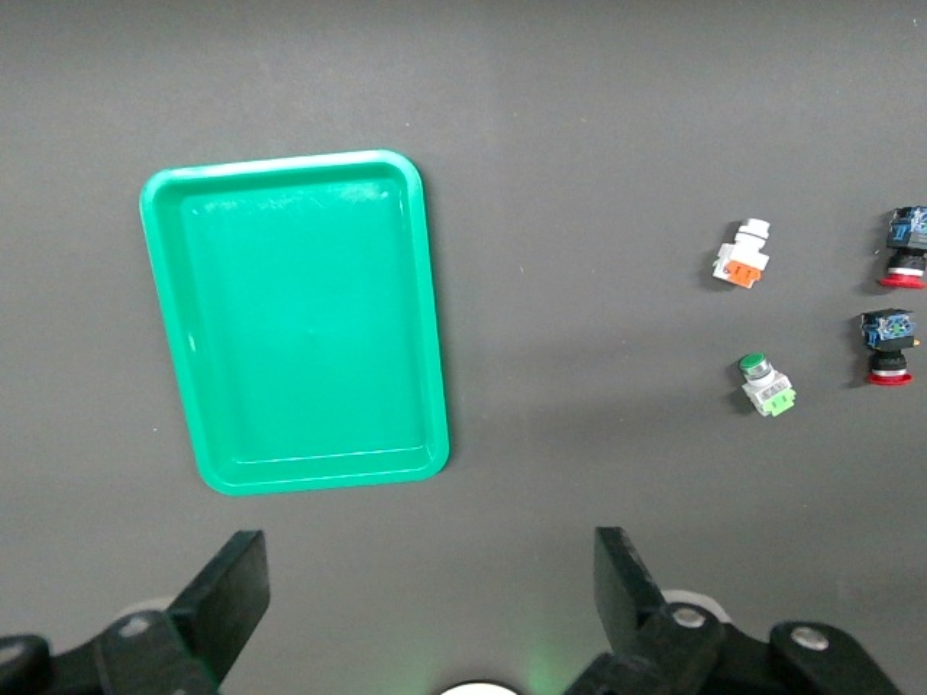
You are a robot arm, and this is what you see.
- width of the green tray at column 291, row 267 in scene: 268 mm
